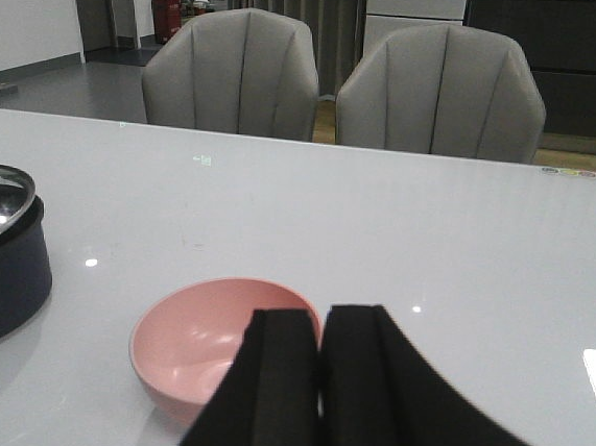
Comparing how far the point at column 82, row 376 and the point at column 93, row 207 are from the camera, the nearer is the point at column 82, row 376.
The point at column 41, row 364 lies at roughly 42.6 centimetres from the camera.
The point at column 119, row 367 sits 42.2 centimetres from the camera.
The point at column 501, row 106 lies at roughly 117.9 centimetres from the camera.
